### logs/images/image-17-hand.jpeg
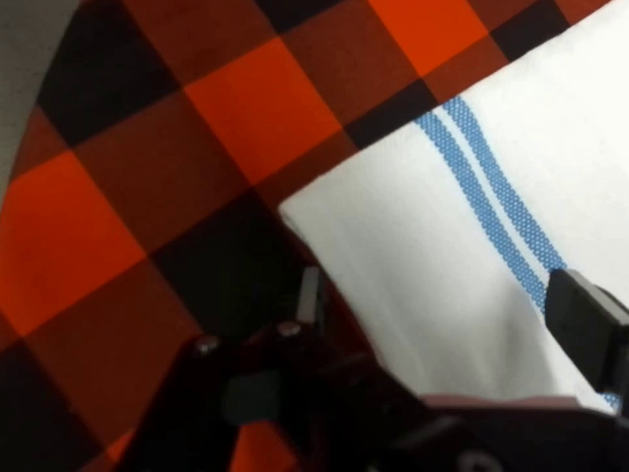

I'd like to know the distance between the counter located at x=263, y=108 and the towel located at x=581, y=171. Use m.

0.129 metres

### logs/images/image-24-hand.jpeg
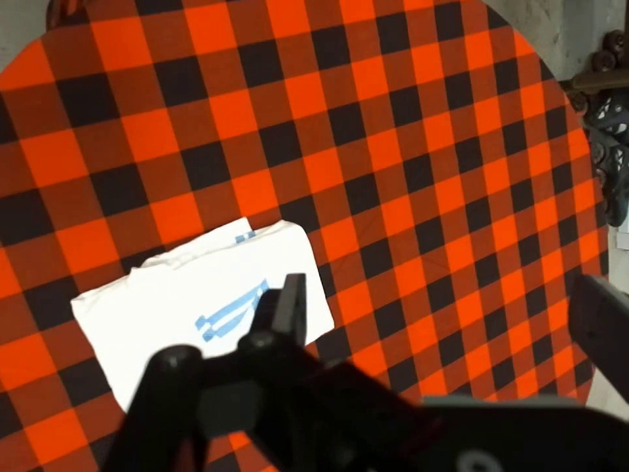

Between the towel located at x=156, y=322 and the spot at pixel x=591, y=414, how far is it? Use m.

0.430 metres

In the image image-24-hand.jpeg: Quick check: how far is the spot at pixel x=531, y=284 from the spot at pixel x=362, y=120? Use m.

0.346 metres

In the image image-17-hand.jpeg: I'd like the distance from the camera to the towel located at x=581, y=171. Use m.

0.189 metres

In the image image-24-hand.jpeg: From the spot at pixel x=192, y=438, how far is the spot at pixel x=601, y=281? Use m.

0.126 metres

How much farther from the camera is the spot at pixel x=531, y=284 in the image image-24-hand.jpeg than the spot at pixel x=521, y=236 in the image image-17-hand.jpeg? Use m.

0.483 metres

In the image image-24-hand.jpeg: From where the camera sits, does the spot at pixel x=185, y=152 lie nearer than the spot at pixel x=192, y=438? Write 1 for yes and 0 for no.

0

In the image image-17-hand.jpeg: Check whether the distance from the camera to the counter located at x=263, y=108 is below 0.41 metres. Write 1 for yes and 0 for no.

1

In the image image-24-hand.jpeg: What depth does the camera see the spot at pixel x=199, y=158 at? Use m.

0.467 metres

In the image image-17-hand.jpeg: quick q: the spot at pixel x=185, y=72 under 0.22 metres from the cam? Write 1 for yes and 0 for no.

1

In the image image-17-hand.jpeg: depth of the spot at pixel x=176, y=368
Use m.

0.106 metres

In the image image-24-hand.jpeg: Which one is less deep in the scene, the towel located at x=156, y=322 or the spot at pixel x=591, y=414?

The spot at pixel x=591, y=414

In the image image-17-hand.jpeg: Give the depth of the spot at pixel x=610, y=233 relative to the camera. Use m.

0.186 metres

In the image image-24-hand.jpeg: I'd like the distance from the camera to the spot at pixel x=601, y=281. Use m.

0.143 metres

